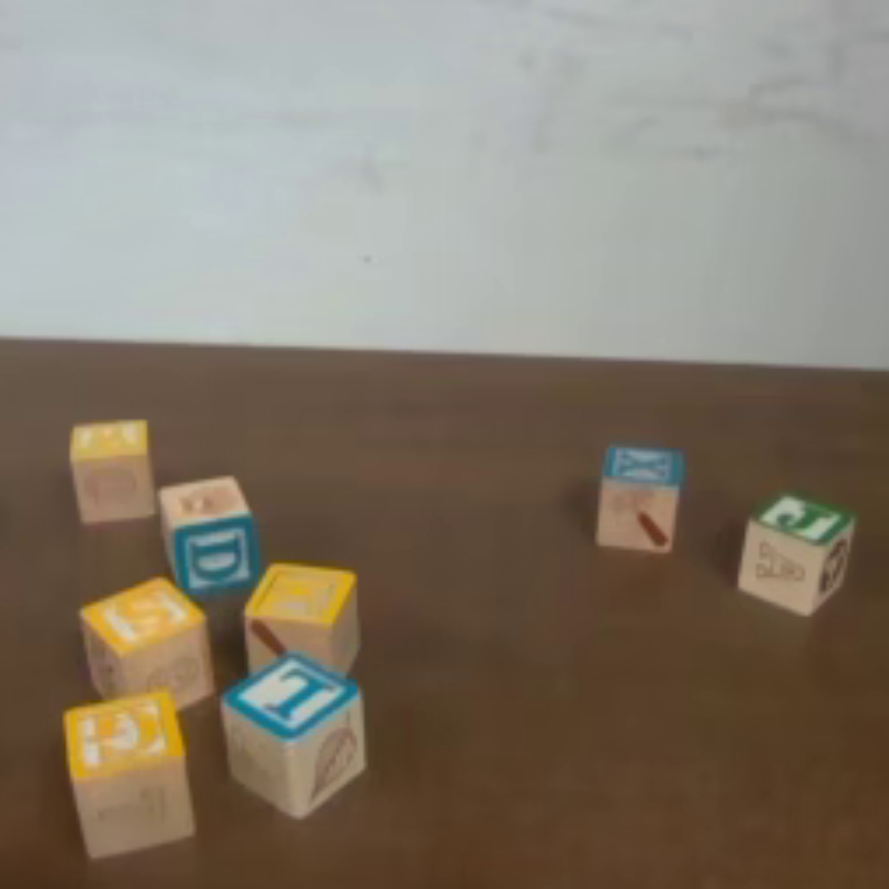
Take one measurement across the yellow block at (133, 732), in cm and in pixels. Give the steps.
True size ≈ 3.0 cm
Opposite edges: (68, 746), (178, 724)
Apparent size = sqrt((178 - 68)^2 + (746 - 724)^2) = 112 px
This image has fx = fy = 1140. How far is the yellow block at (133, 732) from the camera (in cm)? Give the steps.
Distance from the camera = focal length * true size / apparent size = 1140 * 3.0 / 112 = 30.5 cm
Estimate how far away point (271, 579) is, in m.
0.385
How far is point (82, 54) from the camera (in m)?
0.564
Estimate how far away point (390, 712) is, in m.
0.374
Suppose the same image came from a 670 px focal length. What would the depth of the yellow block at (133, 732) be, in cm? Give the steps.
Distance from the camera = focal length * true size / apparent size = 670 * 3.0 / 112 = 17.9 cm
